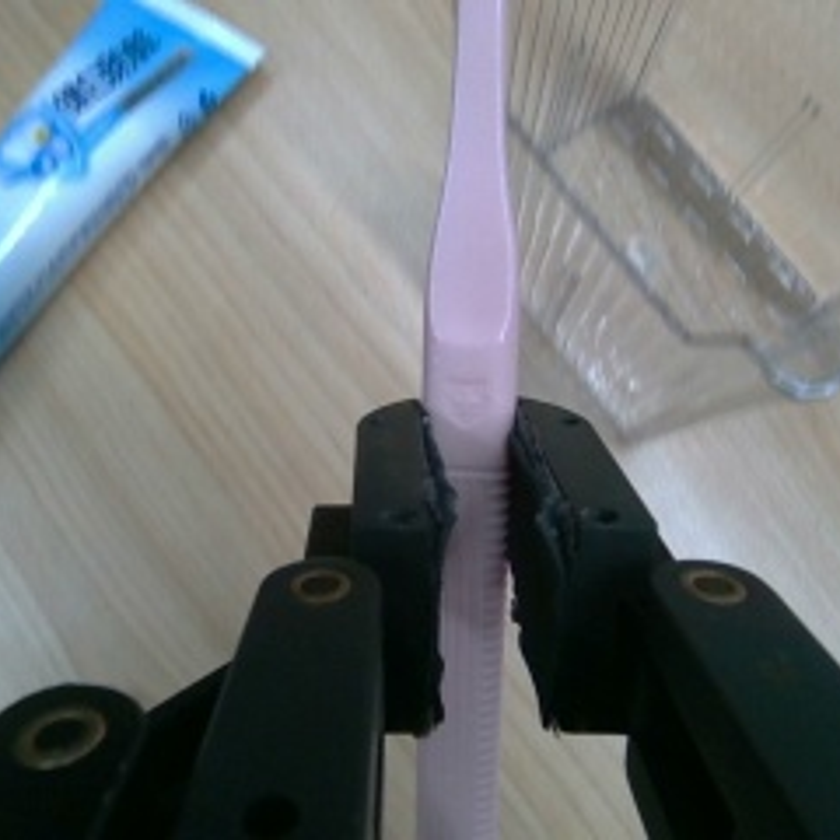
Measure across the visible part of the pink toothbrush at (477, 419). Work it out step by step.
Real size ~ 1.0 cm
Edges: (430, 419), (514, 420)
Apparent size = sqrt((514 - 430)**2 + (420 - 419)**2) = 84 px
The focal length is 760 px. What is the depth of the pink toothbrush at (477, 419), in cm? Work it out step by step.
Distance = focal length * real size / apparent size = 760 * 1.0 / 84 = 9.0 cm
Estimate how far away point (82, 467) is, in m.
0.242
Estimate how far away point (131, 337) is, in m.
0.250
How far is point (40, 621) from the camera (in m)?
0.235
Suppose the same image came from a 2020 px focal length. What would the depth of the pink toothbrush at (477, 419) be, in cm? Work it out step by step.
Distance = focal length * real size / apparent size = 2020 * 1.0 / 84 = 24.0 cm
